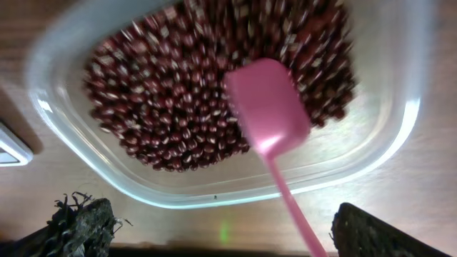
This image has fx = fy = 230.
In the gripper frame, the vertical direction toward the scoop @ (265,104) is up.
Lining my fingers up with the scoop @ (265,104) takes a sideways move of 2 cm right.
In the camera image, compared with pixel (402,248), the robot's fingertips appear higher.
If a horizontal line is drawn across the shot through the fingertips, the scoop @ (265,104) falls above it.
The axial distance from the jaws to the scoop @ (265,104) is 4 cm.
